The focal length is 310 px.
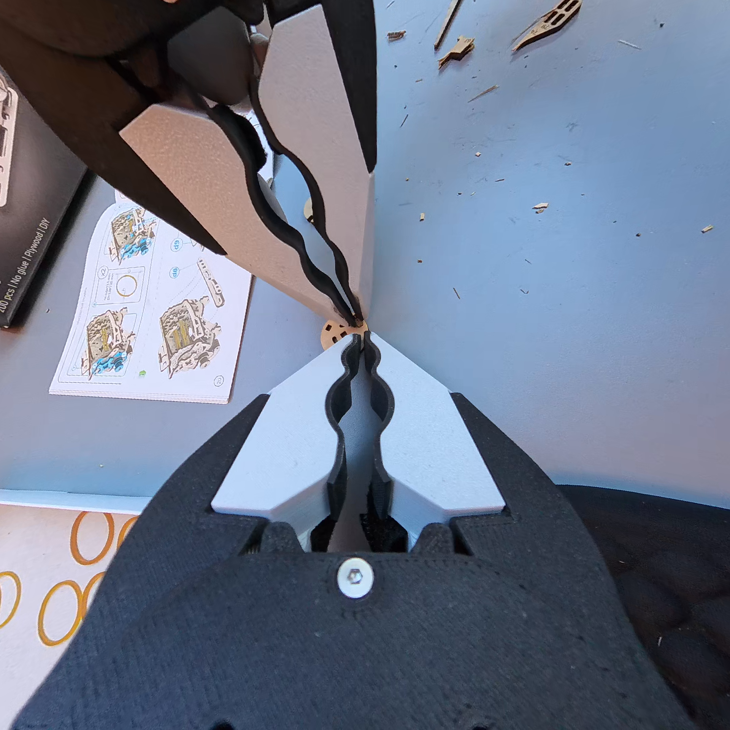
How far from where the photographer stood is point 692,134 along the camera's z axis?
0.145 metres

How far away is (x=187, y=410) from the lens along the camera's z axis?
174 millimetres

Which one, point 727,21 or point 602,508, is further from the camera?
point 727,21

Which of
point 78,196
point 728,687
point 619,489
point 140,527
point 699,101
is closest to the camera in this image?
point 140,527

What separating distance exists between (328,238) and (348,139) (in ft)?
0.103

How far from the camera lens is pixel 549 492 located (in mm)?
67

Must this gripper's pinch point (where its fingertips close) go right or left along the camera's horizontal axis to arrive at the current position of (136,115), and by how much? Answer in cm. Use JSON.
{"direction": "left", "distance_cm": 6.1}

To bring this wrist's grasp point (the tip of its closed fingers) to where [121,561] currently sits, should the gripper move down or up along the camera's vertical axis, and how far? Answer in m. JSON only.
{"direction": "down", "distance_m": 0.050}

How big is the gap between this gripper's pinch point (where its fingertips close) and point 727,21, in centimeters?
24.5

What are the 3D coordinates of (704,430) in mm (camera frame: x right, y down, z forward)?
(125, 24, 113)

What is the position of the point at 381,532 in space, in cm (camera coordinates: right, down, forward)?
(0.7, 7.1, 13.0)

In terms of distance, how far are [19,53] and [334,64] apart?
7.4cm

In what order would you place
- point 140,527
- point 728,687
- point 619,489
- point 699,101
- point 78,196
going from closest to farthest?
point 140,527 → point 728,687 → point 619,489 → point 699,101 → point 78,196

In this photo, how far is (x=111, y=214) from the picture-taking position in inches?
9.22

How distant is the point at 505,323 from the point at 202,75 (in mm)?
145

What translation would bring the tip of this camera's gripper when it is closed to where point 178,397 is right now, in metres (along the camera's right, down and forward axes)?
(-0.108, 0.033, 0.024)

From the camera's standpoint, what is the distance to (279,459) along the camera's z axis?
0.075 metres

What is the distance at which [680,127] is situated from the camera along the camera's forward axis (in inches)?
5.79

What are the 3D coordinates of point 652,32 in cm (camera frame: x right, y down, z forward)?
(15.5, -18.0, 16.5)

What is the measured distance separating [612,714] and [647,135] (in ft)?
0.723

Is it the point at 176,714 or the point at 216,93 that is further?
the point at 216,93

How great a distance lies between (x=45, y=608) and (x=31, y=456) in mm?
88

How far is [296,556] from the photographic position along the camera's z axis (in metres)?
0.053

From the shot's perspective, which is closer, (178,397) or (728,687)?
(728,687)

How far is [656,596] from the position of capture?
0.296 feet

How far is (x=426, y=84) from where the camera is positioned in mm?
198

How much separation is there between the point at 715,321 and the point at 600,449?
0.226 ft
